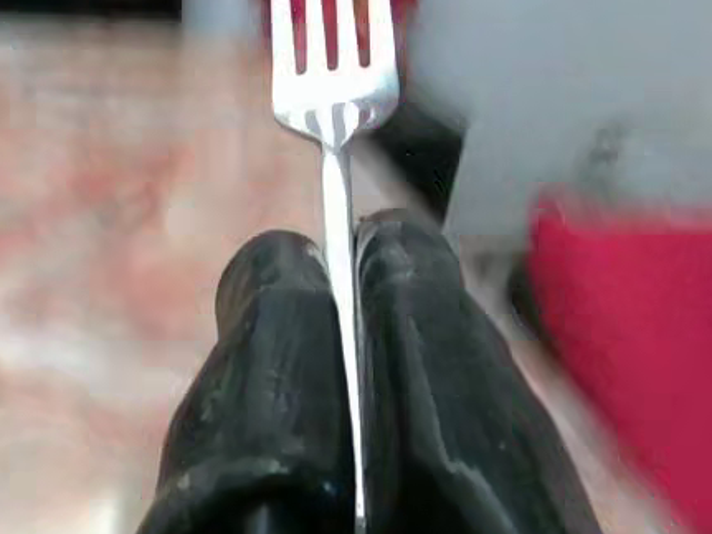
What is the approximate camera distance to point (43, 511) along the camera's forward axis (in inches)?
8.33

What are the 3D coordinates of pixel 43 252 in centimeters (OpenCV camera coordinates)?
(-17.3, -0.8, 35.5)

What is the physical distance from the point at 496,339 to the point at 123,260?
32.4cm

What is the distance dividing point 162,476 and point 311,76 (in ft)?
0.254

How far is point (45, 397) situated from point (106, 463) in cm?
4.6

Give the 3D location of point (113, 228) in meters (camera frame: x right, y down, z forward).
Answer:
(-0.146, -0.023, 0.390)

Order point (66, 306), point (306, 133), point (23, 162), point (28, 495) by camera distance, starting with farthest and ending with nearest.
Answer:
1. point (23, 162)
2. point (66, 306)
3. point (28, 495)
4. point (306, 133)

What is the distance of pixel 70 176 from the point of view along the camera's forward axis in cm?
44.4

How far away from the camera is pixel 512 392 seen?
0.070 metres

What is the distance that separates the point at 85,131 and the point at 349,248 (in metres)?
0.483

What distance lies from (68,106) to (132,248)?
0.261 metres

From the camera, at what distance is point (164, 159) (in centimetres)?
49.3

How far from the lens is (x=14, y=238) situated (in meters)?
0.362

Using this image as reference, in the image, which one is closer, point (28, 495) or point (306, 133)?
point (306, 133)

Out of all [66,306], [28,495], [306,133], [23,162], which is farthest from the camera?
[23,162]

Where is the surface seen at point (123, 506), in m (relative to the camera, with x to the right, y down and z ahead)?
(-0.081, 0.083, 0.219)

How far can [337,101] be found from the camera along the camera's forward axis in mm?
121

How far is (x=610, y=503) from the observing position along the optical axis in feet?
0.865

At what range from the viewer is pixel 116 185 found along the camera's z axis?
1.449ft

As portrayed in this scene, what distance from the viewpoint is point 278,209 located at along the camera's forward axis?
44.9cm

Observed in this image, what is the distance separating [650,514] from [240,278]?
239 millimetres

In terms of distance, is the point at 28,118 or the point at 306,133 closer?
the point at 306,133

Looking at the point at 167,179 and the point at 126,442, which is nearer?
the point at 126,442
